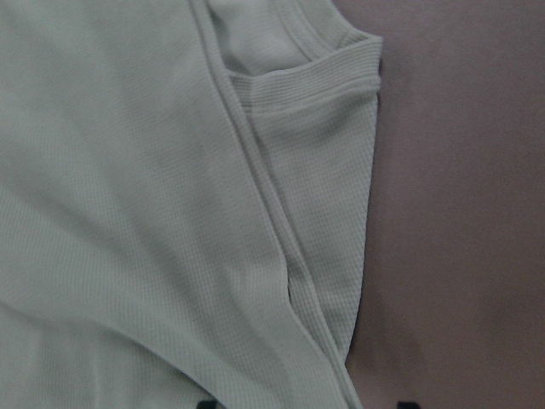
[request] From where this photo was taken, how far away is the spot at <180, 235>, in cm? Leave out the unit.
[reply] 21.5
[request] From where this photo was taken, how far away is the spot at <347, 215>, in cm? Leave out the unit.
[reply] 19.0
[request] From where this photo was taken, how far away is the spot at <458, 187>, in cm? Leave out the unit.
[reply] 17.8
